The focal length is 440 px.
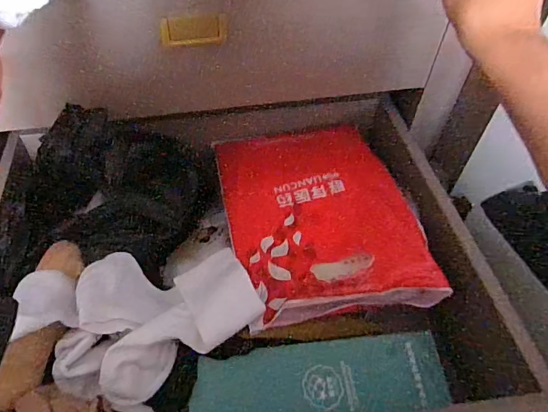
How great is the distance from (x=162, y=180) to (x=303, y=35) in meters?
0.265

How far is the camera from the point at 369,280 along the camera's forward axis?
50.6 centimetres

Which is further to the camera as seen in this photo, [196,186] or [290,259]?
[196,186]

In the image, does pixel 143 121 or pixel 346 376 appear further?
pixel 143 121

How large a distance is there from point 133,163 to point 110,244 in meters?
0.110

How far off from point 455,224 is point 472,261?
49 millimetres

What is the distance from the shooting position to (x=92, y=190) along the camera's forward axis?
53.5 centimetres

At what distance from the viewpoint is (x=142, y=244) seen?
566 millimetres

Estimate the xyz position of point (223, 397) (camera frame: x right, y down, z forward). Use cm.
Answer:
(-5.5, 19.8, 46.3)

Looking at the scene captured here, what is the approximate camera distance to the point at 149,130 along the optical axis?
0.555 metres

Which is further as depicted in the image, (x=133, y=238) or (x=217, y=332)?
(x=133, y=238)

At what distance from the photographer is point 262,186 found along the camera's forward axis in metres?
0.583

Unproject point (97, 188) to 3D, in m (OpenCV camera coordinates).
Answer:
(-0.229, -0.022, 0.537)

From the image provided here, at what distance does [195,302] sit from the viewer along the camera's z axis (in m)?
0.480

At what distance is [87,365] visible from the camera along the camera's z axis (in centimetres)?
44.9

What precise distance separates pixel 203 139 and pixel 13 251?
0.274 metres

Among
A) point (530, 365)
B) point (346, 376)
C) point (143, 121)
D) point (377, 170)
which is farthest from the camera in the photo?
point (377, 170)

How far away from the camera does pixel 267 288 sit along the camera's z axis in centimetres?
50.4

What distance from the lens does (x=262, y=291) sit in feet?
1.646

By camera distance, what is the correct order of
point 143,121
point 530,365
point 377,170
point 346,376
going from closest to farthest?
point 530,365 < point 346,376 < point 143,121 < point 377,170

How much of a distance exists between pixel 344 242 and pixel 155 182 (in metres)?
0.254

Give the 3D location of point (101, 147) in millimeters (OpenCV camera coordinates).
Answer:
(-222, -74, 531)

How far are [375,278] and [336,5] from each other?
331mm
